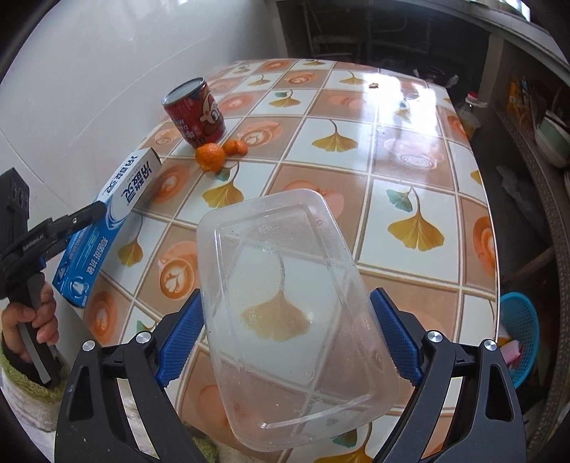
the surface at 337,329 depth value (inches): 3.7
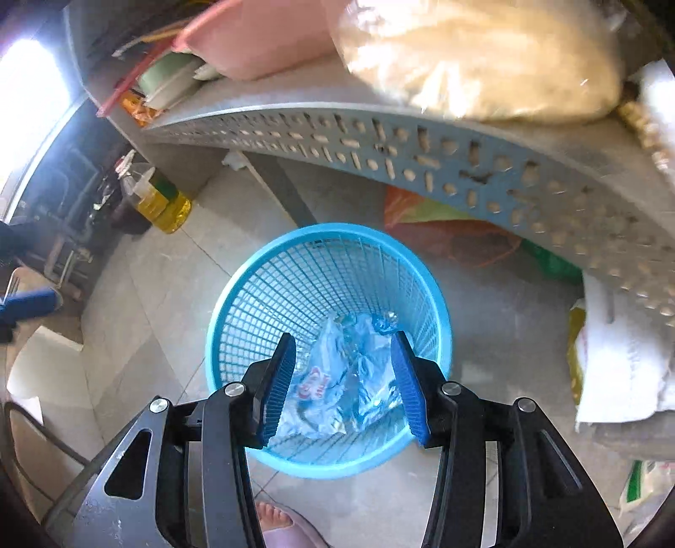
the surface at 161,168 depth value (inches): 25.2
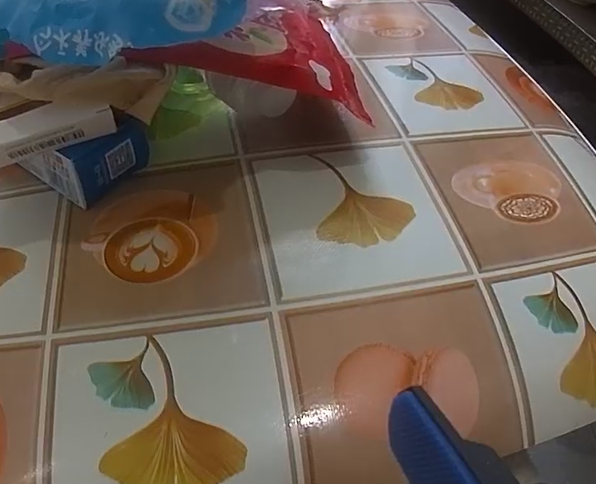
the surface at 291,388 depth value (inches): 7.1
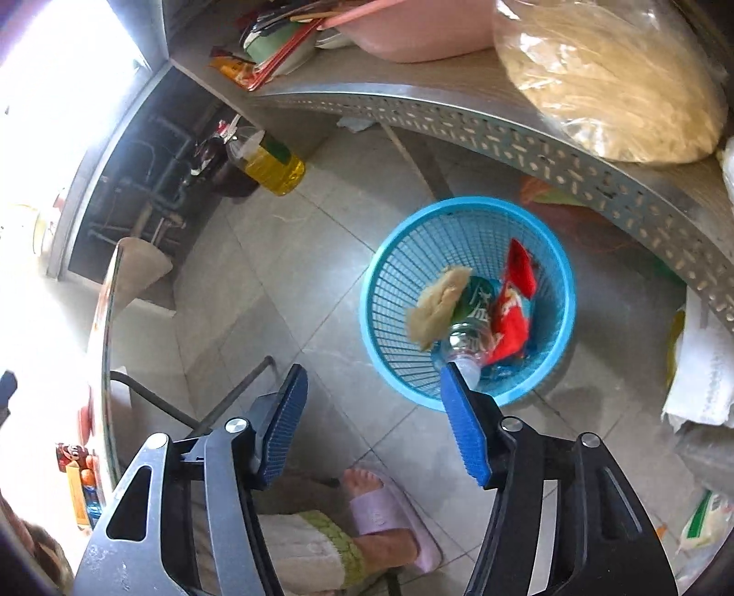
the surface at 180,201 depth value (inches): 43.8
